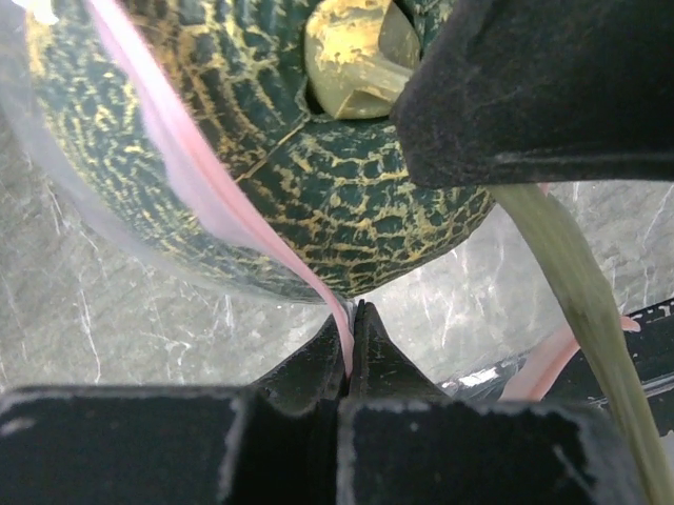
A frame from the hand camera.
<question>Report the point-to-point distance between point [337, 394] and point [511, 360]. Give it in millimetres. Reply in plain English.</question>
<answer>The real-world distance between point [337, 394] and point [511, 360] is approximately 327 mm.</answer>
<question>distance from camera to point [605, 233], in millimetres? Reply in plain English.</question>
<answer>The estimated depth of point [605, 233] from the camera is 323 mm.</answer>
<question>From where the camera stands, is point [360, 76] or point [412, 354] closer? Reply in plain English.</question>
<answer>In the depth comparison of point [360, 76] and point [412, 354], the closer one is point [360, 76].</answer>
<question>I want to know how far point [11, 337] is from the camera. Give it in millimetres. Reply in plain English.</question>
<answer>The camera is separated from point [11, 337] by 439 mm.</answer>
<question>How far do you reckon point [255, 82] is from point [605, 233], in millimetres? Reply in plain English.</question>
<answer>The direct distance between point [255, 82] and point [605, 233] works out to 328 mm.</answer>
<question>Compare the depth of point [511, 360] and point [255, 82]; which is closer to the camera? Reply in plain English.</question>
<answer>Comparing how far point [511, 360] and point [255, 82] are from the camera, the nearer is point [255, 82].</answer>
